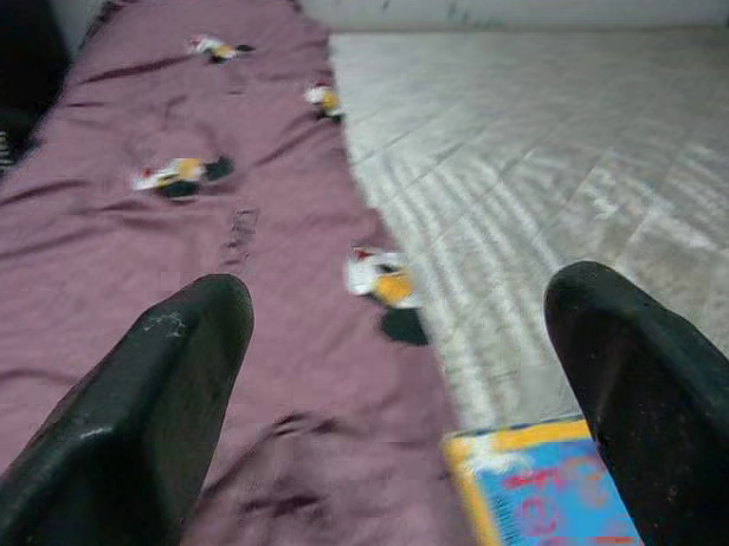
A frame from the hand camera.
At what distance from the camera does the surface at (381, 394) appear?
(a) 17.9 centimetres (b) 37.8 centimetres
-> b
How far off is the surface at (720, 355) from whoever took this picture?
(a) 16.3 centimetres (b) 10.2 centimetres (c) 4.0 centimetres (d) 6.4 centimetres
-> d
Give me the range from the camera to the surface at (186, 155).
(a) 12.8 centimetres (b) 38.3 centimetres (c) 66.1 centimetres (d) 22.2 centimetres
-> c
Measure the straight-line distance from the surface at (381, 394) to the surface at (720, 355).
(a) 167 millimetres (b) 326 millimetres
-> b
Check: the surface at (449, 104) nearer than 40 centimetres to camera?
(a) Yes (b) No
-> b
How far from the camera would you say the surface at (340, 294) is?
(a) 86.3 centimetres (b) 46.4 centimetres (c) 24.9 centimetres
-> b
